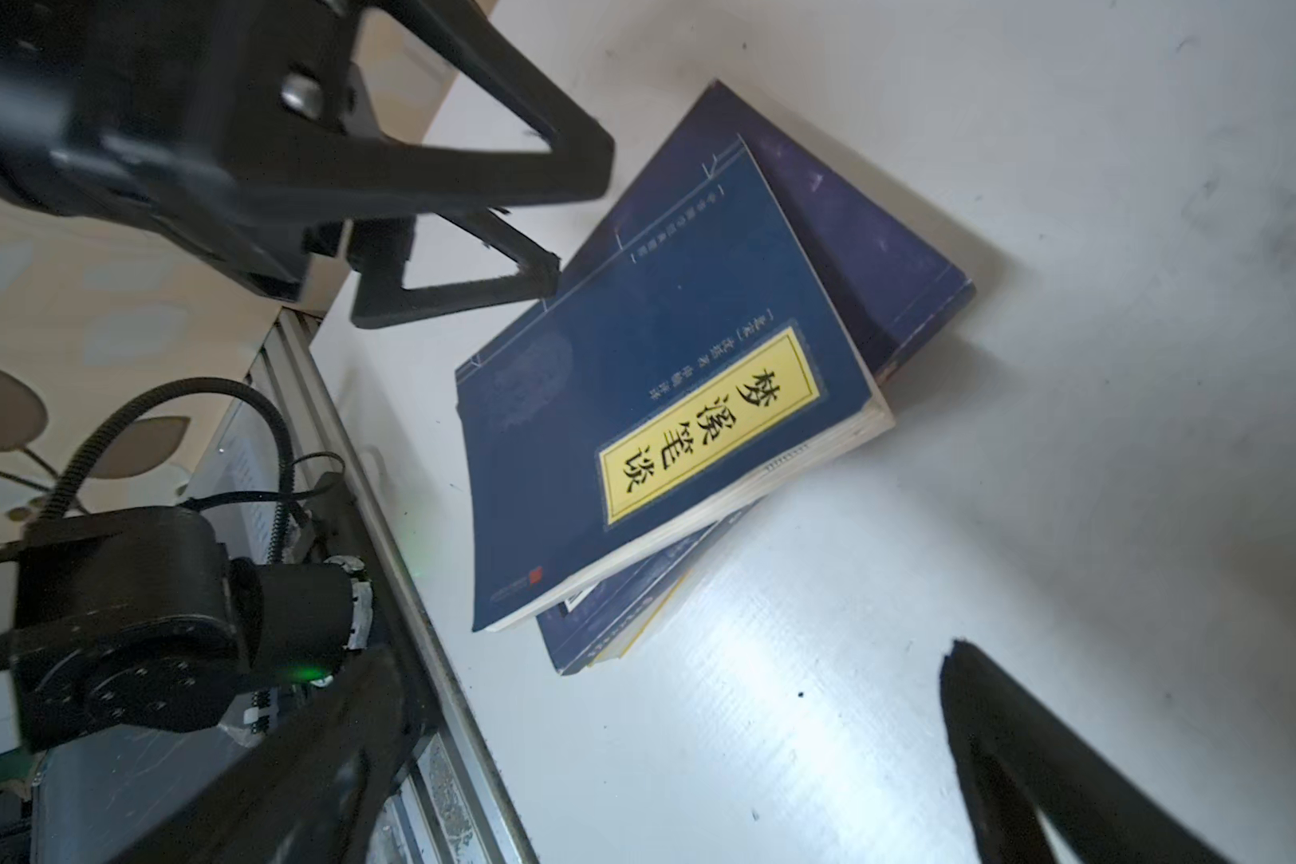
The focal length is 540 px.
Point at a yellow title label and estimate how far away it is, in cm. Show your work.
Position in the image: (651, 439)
Edge pixels: (605, 495), (806, 360)
Size in pixels = √((806 - 605)² + (495 - 360)²) = 242 px
Real size ≈ 9.0 cm
Distance = focal length · real size / size in pixels = 540 · 9.0 / 242 = 20.1 cm
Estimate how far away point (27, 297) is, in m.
0.417
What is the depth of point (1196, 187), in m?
0.168
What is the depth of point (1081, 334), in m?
0.176
